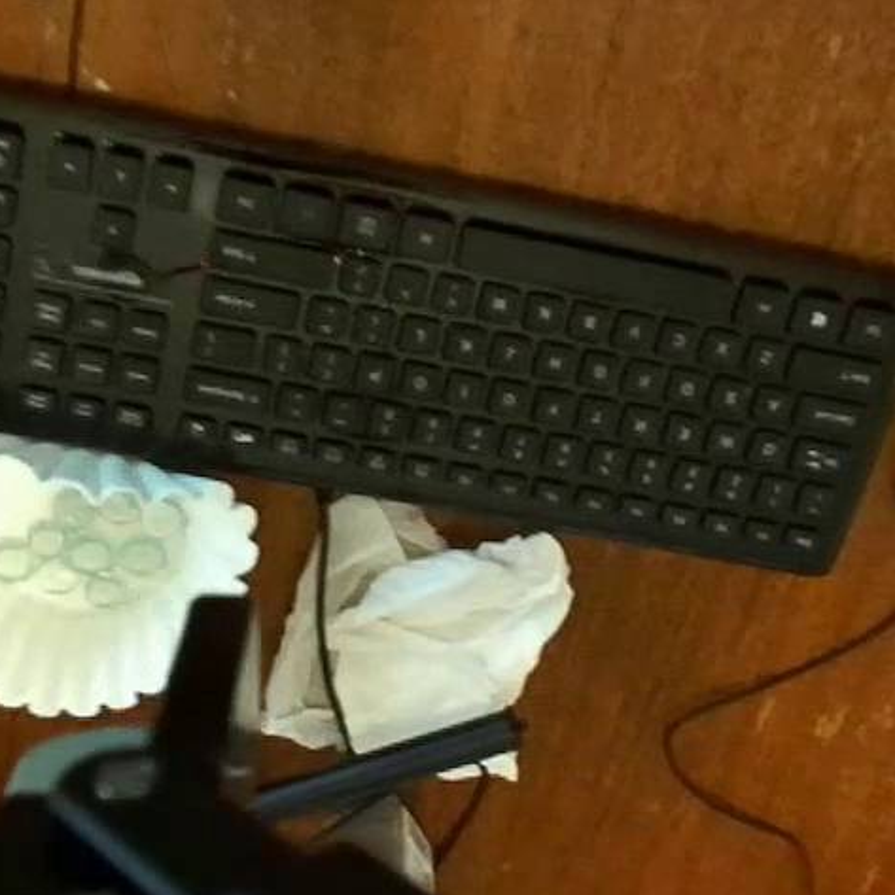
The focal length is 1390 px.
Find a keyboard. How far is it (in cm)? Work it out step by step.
Location: (87, 273)
Edges: (310, 483), (370, 161)
Size in pixels = √((370 - 310)² + (483 - 161)²) = 328 px
Actual size ≈ 13.2 cm
Depth = focal length × actual size / size in pixels = 1390 × 13.2 / 328 = 55.9 cm
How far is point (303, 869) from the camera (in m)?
0.10
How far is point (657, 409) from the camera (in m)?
0.57
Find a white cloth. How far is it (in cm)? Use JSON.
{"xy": [439, 614], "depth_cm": 61.7}
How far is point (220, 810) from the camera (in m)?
0.11
